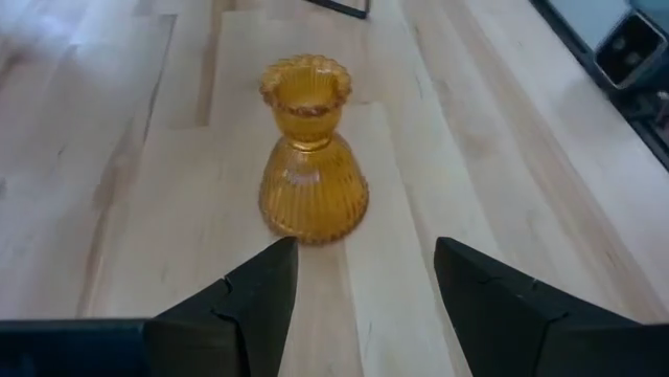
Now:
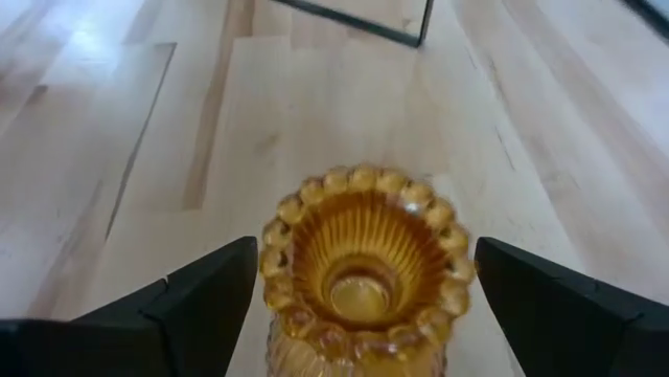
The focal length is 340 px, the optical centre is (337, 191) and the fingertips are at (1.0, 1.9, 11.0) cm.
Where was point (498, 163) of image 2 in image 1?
[413, 95]
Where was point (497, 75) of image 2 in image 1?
[419, 37]
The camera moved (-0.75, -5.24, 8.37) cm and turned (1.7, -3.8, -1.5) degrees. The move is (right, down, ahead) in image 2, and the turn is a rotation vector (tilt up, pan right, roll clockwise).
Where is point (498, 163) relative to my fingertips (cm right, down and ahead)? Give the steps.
Same point in image 1: (413, 95)
Lens distortion: small
With the camera's turn undone = (413, 95) rotated by (-1.7, 3.8, 1.5) degrees = (439, 107)
Shift in x = 439 - 498 = -59 px
Pixels from centre = 439 - 337 = 102 px
Depth = (focal length * move right - pixels from centre * move ahead) / shift = (340 * (-0.75) - 102 * 8.37) / (-59) = (-255 - 853.74) / (-59) = -1108.74 / (-59) = 18.8 cm
Right of the camera = (x - centre x) * depth / focal length = (498 - 337) * 18.8 / 340 = 8.9 cm
Down from the camera = (y - centre y) * depth / focal length = (163 - 191) * 18.8 / 340 = -1.5 cm
From the fingertips = (right, down, depth) - fingertips = (8.9, -1.5, 18.8) - (1.0, 1.9, 11.0) = (7.9, -3.4, 7.8) cm
Is that point where the fingertips would close? no
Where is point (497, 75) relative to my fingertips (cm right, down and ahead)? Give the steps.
Same point in image 1: (419, 37)
Lens distortion: small
With the camera's turn undone = (419, 37) rotated by (-1.7, 3.8, 1.5) degrees = (446, 49)
Shift in x = 446 - 497 = -51 px
Pixels from centre = 446 - 337 = 109 px
Depth = (focal length * move right - pixels from centre * move ahead) / shift = (340 * (-0.75) - 109 * 8.37) / (-51) = (-255 - 912.33) / (-51) = -1167.33 / (-51) = 22.9 cm
Right of the camera ≈ 10.9 cm
Down from the camera ≈ -7.9 cm
From the fingertips = (right, down, depth) - fingertips = (10.9, -7.9, 22.9) - (1.0, 1.9, 11.0) = (9.9, -9.8, 11.9) cm
Is that point where the fingertips would close? no
